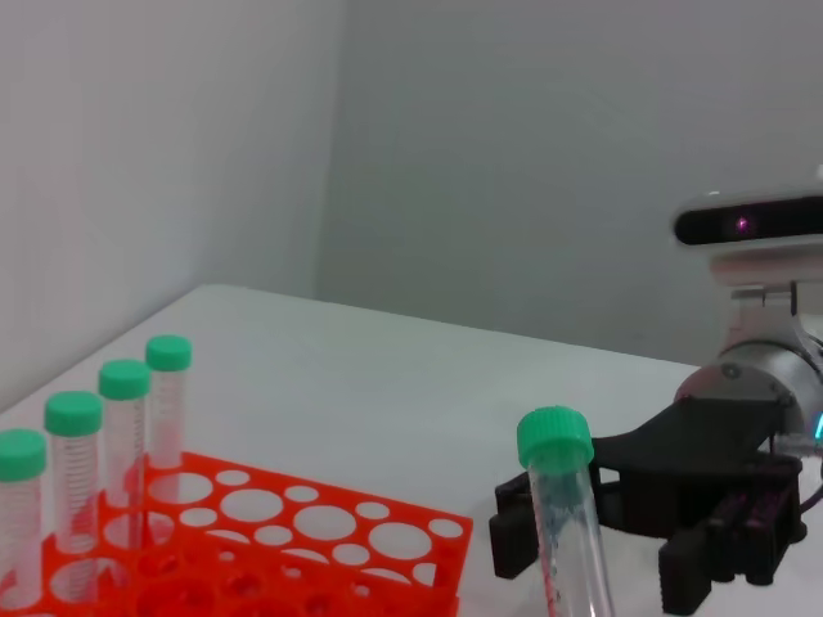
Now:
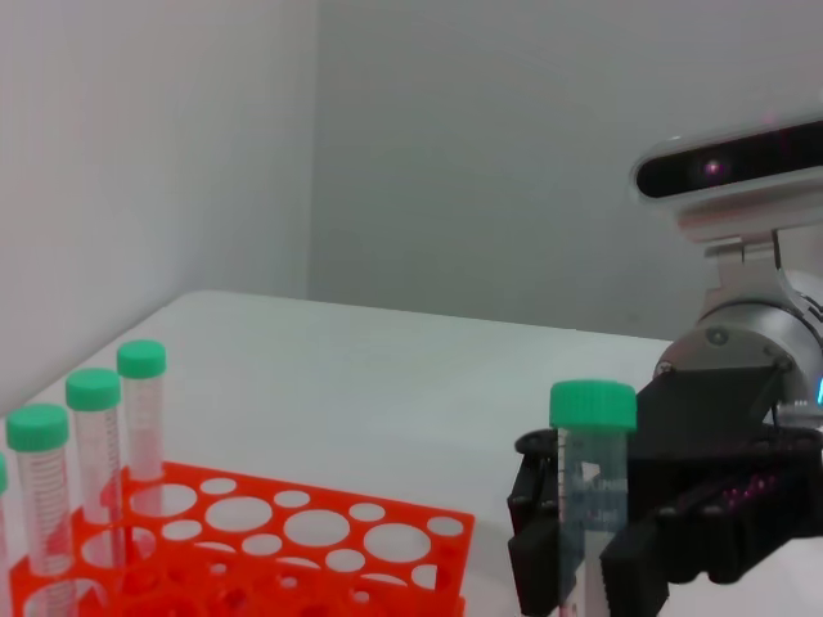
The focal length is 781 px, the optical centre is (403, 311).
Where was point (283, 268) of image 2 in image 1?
[295, 266]
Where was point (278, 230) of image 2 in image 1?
[293, 229]
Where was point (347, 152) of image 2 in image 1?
[365, 156]
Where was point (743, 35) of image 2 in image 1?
[759, 63]
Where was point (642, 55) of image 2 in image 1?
[659, 78]
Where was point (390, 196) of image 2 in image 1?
[404, 201]
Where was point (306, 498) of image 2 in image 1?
[315, 493]
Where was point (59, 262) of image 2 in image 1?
[85, 252]
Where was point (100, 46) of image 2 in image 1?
[136, 46]
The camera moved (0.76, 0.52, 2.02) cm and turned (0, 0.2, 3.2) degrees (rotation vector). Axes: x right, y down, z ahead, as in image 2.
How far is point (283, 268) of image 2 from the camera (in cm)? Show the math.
Match in image 1: (295, 266)
Lens distortion: small
Without the rotation = (295, 266) rotated by (0, -0.2, -3.2) degrees = (290, 272)
Parallax in x = 290 - 283 = 7 px, too small to triangulate
Depth by eye ≈ 105.4 cm
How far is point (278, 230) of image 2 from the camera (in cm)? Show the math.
Match in image 1: (293, 229)
Lens distortion: small
Without the rotation = (293, 229) rotated by (0, -0.2, -3.2) degrees = (286, 235)
Parallax in x = 286 - 278 = 8 px, too small to triangulate
Depth by eye ≈ 101.4 cm
